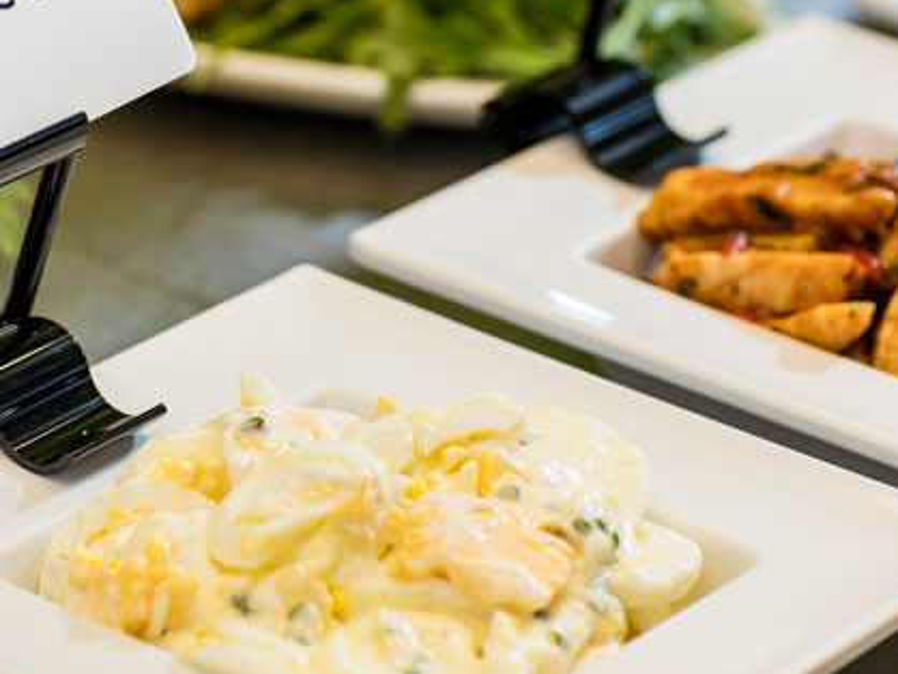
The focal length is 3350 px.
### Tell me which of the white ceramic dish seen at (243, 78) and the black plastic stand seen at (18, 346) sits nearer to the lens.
Going with the black plastic stand.

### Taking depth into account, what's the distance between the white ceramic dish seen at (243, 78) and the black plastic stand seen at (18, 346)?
That's roughly 18.3 cm.

